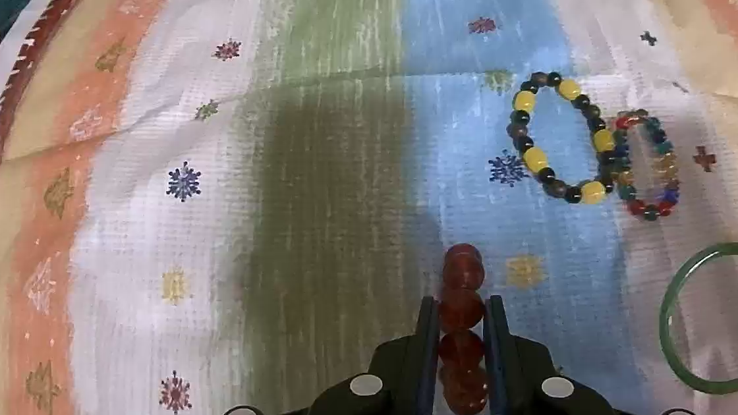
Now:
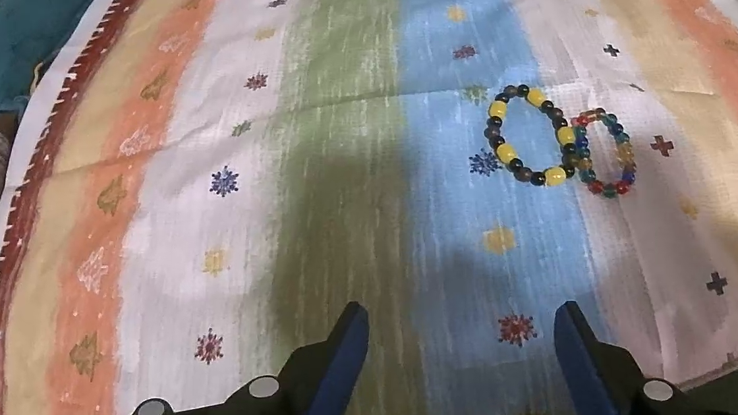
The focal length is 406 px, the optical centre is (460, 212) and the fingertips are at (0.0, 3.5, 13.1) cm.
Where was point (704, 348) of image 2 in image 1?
[734, 395]
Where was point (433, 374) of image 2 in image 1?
out of view
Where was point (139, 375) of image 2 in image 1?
out of view
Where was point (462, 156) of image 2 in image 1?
[481, 160]
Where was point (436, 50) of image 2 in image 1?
[449, 21]
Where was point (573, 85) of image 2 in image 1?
[611, 77]
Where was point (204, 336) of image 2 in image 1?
[168, 379]
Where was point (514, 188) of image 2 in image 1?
[544, 204]
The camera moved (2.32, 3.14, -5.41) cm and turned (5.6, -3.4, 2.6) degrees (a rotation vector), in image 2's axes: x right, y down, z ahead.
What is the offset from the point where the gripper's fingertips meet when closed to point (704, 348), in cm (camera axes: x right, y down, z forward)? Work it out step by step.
In image 1: (734, 395)
Lens distortion: too large to triangulate
Depth by eye: about 21.6 cm
Right of the camera: about 15.6 cm
Down from the camera: about 8.8 cm
Offset = (right, down, depth) - fingertips = (15.6, 8.8, 21.6) - (0.0, 3.5, 13.1) = (15.6, 5.3, 8.5) cm
Between the fingers? no
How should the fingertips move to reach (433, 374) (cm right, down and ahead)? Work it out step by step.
In image 1: out of view, so can't triangulate
Depth by eye: about 21.0 cm
Right of the camera: about -1.5 cm
Down from the camera: about 8.9 cm
Offset = (right, down, depth) - fingertips = (-1.5, 8.9, 21.0) - (0.0, 3.5, 13.1) = (-1.5, 5.4, 7.9) cm
Between the fingers? no
